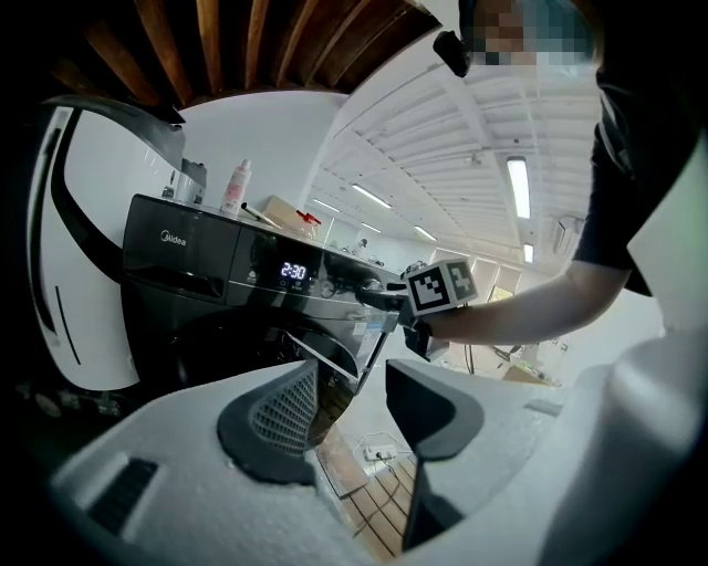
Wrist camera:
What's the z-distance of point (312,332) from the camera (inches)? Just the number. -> 11.7
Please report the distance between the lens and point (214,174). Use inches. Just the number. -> 40.3
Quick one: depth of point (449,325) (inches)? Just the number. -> 8.7
